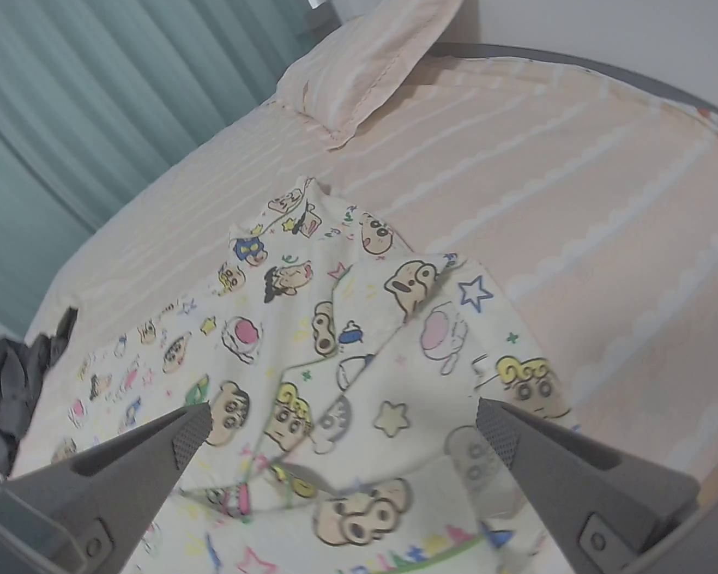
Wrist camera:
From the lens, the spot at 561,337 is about 16.4 cm away.
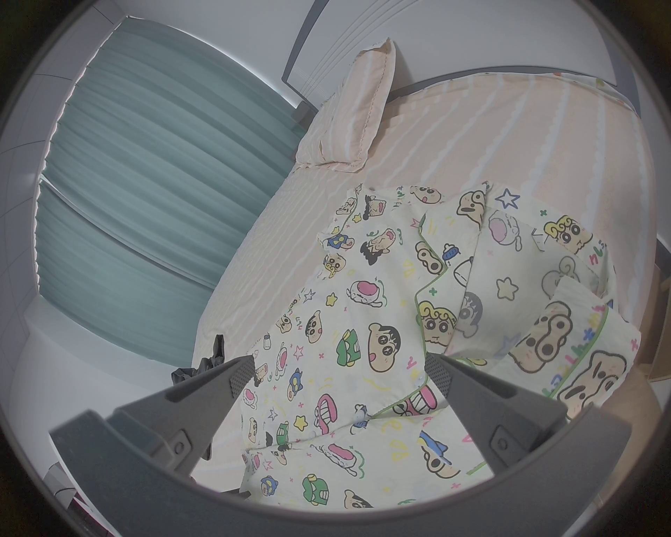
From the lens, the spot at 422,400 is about 13.1 cm away.
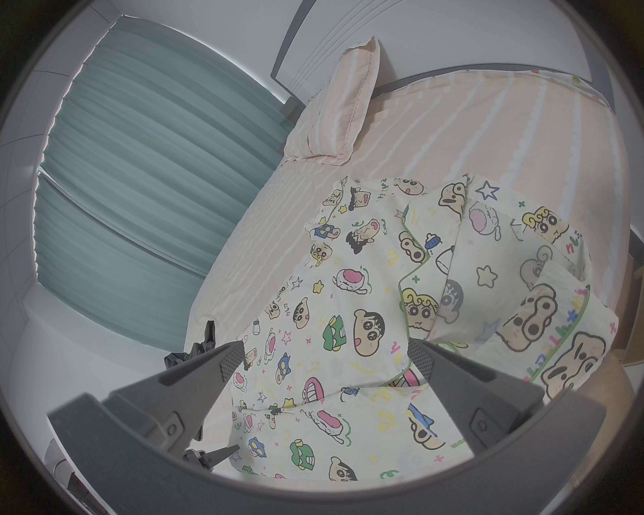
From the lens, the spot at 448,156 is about 20.8 cm away.
